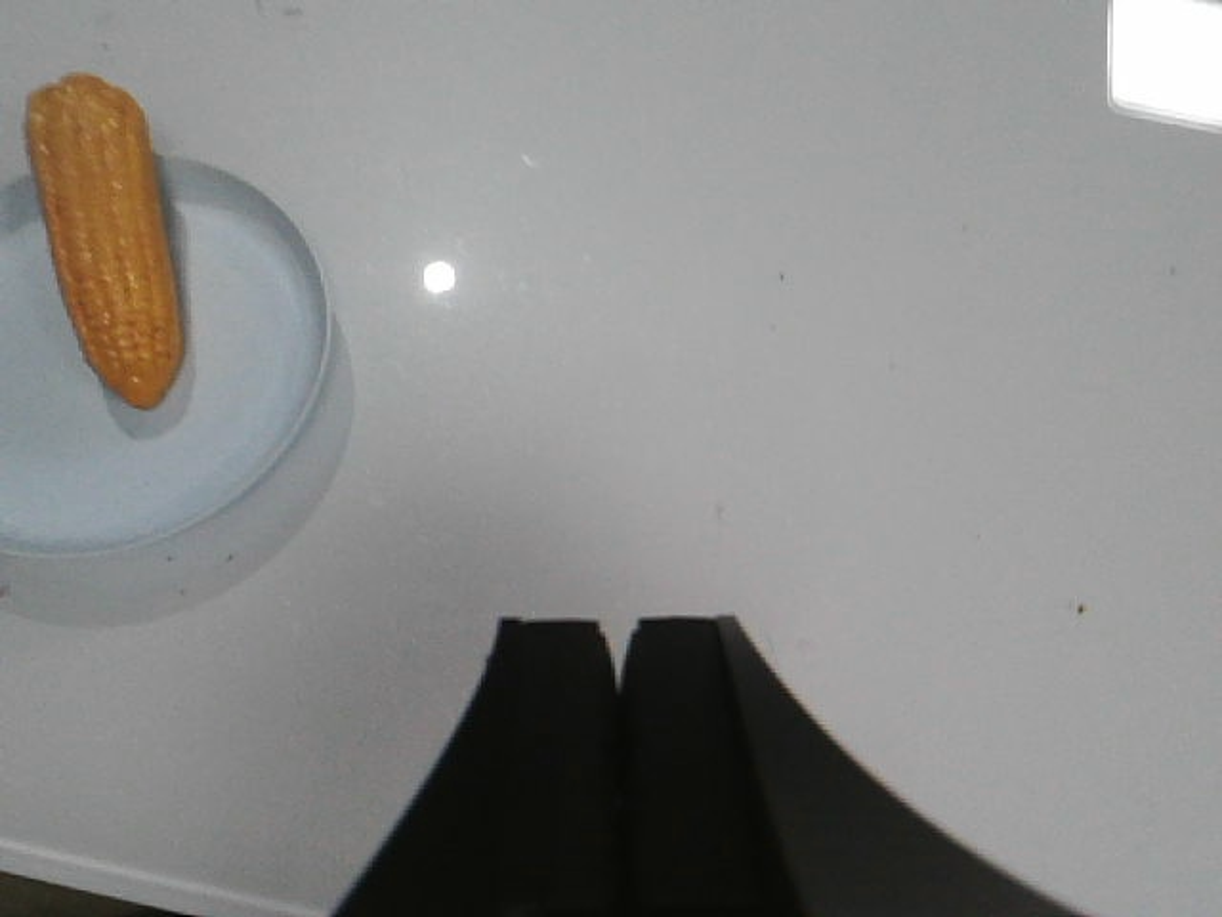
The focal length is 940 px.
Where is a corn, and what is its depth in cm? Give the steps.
Location: (107, 234)
Opposite edges: (73, 73), (150, 408)
Size in the image = sqrt((150 - 73)**2 + (408 - 73)**2) = 344 px
Real size ~ 14.0 cm
Distance = focal length * real size / size in the image = 940 * 14.0 / 344 = 38.3 cm
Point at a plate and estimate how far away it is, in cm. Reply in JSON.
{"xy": [230, 394], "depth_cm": 40.5}
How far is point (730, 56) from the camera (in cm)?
48.9
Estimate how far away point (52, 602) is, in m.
0.370
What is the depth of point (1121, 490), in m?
0.405
